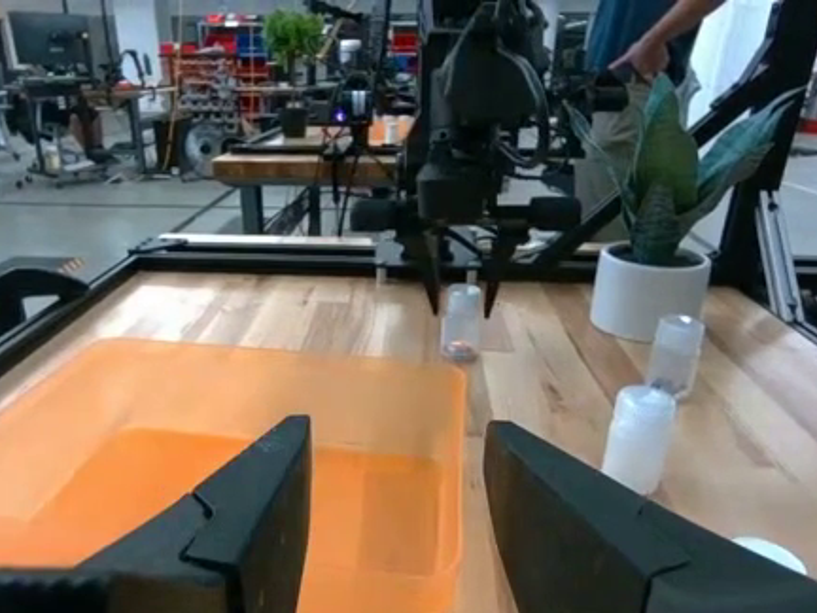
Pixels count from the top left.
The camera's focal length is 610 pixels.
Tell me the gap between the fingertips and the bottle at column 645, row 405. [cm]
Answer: 29.2 centimetres.
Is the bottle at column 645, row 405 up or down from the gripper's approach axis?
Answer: Down.
